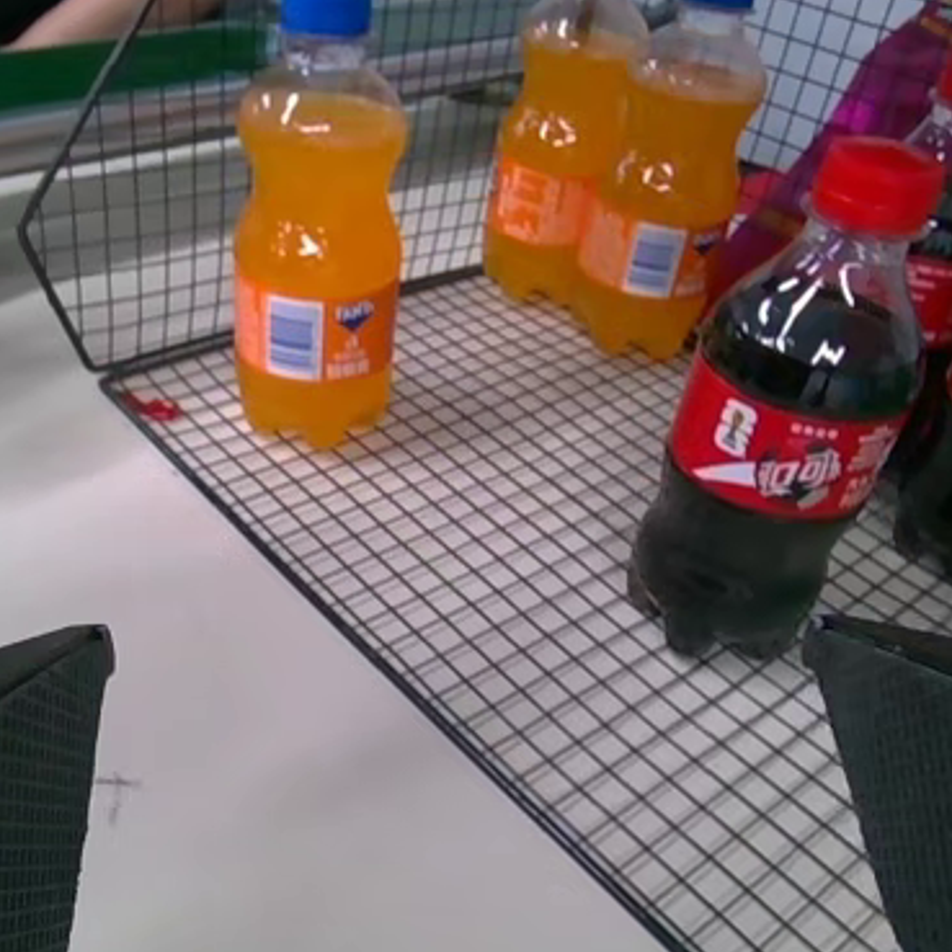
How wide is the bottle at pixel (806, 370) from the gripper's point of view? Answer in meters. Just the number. 0.058
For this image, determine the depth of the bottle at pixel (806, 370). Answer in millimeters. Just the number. 264
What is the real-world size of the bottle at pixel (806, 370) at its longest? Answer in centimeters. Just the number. 15.5
